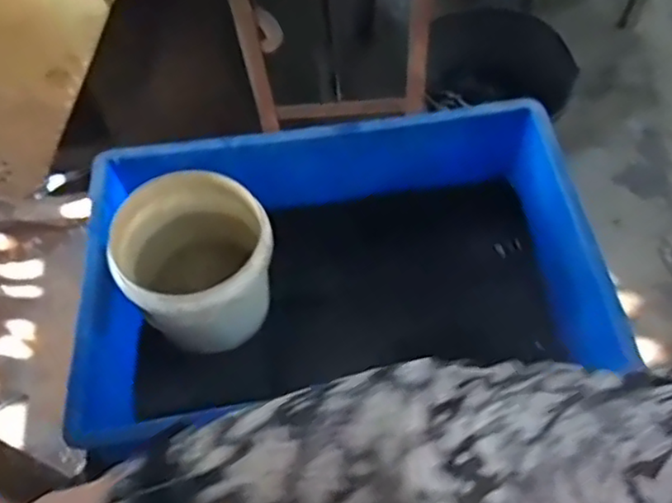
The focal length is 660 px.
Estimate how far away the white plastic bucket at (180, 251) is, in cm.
71.1
